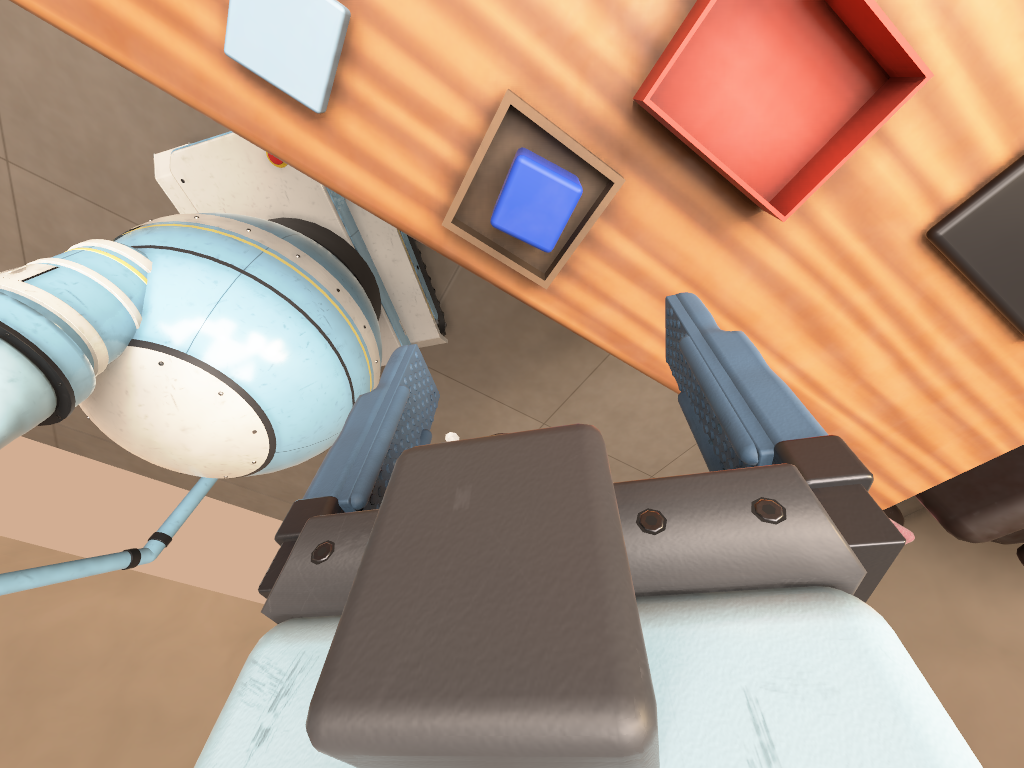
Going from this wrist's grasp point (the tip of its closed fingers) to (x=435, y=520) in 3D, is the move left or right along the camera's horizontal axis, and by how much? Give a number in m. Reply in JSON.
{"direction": "left", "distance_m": 0.021}

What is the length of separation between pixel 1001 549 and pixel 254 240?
276.3 cm

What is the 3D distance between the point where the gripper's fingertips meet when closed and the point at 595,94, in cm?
24.6

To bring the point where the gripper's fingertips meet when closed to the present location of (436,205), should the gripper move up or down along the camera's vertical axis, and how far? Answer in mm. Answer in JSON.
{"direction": "up", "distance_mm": 142}

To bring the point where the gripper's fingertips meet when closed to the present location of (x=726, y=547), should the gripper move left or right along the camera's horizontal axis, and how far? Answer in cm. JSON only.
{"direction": "right", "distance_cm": 2.1}

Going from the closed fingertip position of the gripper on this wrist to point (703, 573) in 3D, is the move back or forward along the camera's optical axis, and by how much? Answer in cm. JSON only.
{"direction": "back", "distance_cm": 10.0}

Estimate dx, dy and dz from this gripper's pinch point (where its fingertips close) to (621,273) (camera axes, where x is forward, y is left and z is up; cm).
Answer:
(21.6, -9.2, 9.1)

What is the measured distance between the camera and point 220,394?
0.607 metres

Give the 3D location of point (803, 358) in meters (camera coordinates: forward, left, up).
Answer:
(0.423, -0.313, 0.027)

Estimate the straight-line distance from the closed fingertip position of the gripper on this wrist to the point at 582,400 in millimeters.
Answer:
1408

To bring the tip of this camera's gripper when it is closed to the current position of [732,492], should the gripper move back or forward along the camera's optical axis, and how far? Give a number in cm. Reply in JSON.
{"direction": "back", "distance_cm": 9.2}

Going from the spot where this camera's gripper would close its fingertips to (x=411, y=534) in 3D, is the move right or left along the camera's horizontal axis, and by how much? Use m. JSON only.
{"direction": "left", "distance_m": 0.024}

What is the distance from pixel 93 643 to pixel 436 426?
2589mm

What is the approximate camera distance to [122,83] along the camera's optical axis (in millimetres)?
972

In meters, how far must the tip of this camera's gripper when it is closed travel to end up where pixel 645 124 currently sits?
0.250

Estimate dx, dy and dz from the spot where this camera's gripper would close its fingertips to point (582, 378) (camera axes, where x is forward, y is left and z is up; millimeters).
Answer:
(1315, -252, 7)

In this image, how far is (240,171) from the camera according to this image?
0.892 meters

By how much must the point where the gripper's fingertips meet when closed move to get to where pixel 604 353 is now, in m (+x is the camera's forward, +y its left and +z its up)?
(1.243, -0.318, 0.095)

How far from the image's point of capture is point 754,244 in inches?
13.84

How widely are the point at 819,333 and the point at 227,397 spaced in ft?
2.598
